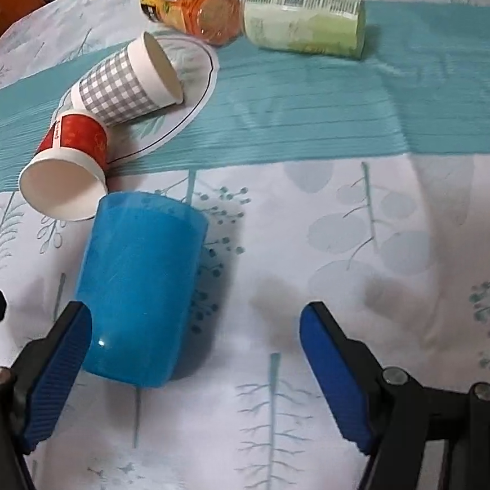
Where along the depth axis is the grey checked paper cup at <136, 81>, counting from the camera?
Approx. 0.265 metres
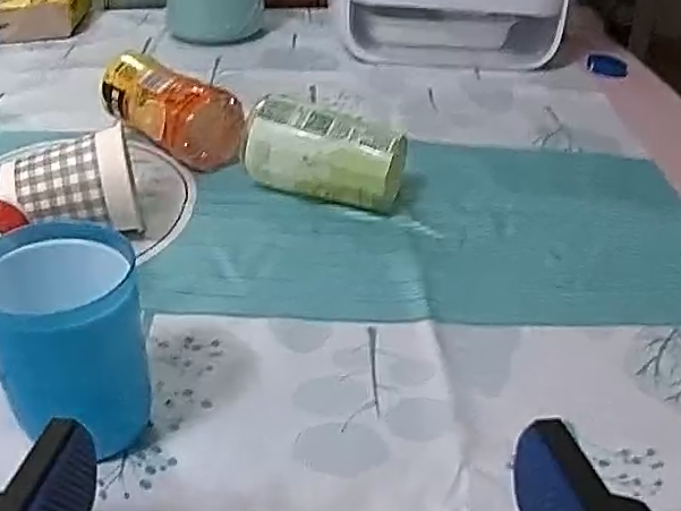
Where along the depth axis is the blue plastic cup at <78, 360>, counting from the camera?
Approx. 0.265 metres
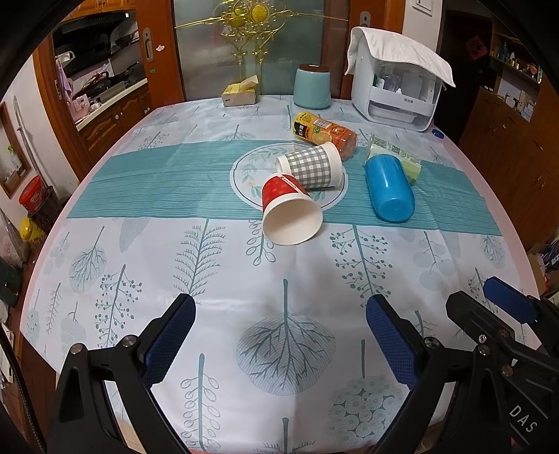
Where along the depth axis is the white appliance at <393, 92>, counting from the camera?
Approx. 0.425 metres
